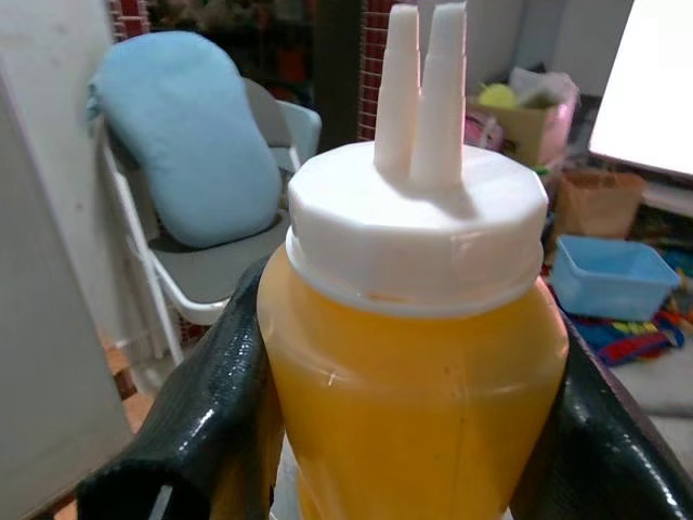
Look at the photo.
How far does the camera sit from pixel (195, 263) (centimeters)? About 95.4 centimeters from the camera.
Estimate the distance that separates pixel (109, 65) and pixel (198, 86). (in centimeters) I'd say 17.3 centimeters.
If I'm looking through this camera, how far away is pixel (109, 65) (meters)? That's 0.888 meters.
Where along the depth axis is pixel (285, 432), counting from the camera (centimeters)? About 7.2 centimeters from the camera.
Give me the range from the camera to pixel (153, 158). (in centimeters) Approximately 91.0 centimeters.
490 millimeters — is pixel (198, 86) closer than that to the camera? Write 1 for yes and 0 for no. 0
